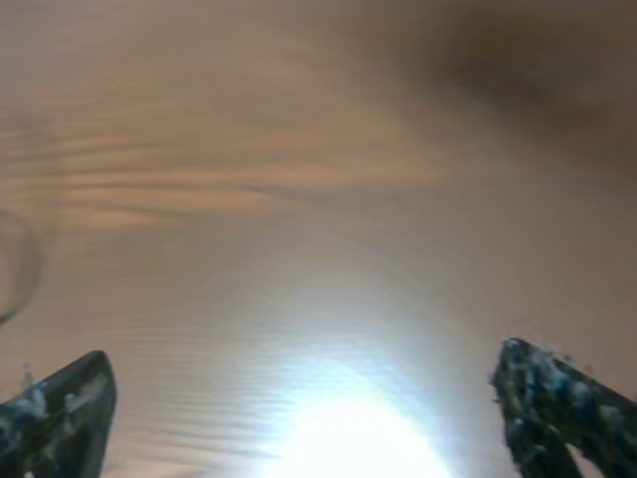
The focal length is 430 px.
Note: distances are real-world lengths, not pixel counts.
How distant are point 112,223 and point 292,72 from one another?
0.568 feet

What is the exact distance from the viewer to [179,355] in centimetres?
30.4

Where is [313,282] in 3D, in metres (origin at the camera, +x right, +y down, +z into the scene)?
(-0.004, 0.028, 0.282)

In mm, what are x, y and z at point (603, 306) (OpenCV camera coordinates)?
(157, 37, 246)

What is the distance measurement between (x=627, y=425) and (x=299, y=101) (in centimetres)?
25.5

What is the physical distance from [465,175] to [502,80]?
5.9 cm

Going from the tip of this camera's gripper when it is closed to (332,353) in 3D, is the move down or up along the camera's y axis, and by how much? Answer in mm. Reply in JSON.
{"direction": "down", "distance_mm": 40}

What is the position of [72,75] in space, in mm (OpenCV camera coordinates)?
(-193, -128, 324)

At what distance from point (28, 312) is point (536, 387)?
0.38 meters

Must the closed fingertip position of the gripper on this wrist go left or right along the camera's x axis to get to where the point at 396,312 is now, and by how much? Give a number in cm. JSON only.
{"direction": "right", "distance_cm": 5.4}

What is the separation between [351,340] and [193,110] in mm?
192

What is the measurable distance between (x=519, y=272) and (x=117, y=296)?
0.28 m

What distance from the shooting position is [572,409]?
7.3 cm

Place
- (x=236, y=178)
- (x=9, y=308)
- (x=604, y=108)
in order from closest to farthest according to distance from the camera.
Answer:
(x=604, y=108), (x=236, y=178), (x=9, y=308)

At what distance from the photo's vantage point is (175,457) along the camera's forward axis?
30.6cm

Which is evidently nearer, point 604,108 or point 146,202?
point 604,108

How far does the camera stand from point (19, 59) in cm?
33.5

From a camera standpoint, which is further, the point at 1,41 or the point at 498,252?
the point at 1,41

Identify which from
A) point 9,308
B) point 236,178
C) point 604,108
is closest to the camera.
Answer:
point 604,108

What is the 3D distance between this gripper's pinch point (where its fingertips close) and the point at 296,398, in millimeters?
204

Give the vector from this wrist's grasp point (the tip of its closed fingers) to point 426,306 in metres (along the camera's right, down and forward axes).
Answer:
(0.071, 0.006, 0.172)

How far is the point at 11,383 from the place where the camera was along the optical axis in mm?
339

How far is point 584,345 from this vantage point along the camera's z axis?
24.9 cm

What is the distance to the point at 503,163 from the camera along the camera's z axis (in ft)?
0.84

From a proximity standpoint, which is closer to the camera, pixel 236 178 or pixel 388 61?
pixel 388 61

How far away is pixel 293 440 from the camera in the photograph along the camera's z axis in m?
0.29

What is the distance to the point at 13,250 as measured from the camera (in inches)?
13.27
